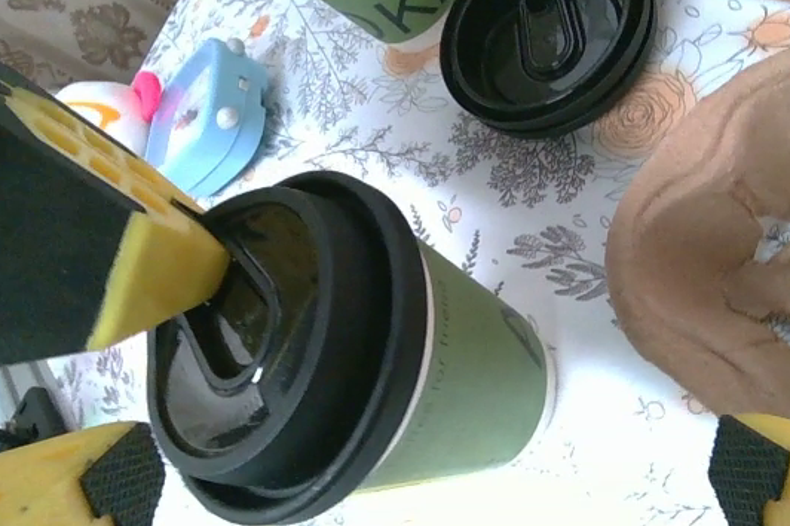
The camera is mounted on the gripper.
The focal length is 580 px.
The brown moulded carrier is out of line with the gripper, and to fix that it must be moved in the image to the left.
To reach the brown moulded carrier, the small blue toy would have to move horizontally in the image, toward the right.
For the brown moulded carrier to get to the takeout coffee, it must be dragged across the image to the left.
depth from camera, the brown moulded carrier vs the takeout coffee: farther
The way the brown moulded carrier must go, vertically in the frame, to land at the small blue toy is up.
